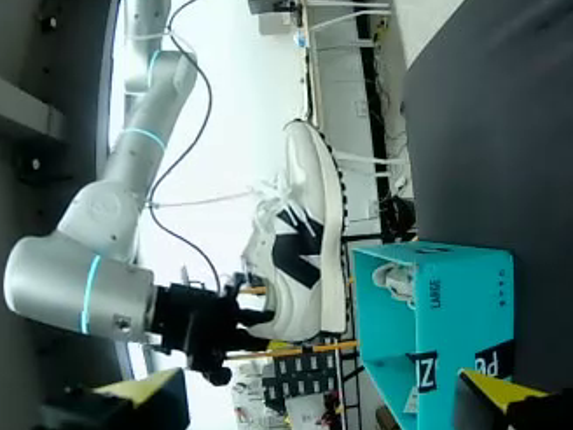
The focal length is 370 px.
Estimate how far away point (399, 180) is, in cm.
309.0
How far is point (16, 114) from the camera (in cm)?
189.3
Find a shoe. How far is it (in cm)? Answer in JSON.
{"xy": [294, 250], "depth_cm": 44.4}
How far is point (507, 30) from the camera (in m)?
0.38
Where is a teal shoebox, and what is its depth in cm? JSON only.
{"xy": [456, 320], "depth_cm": 46.0}
